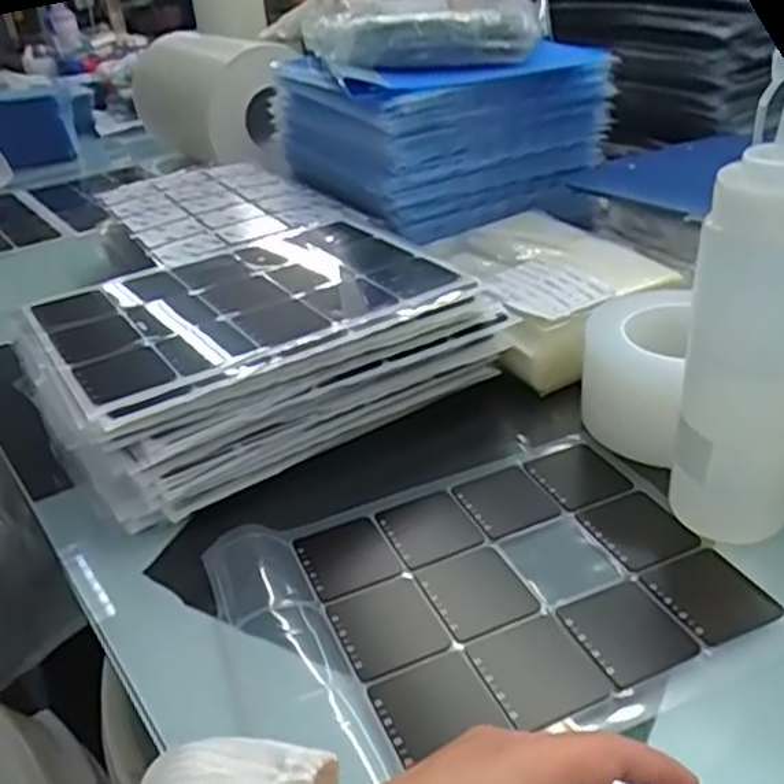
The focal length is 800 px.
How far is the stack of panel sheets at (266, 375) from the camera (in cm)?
59.0
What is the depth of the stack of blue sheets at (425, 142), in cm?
84.8
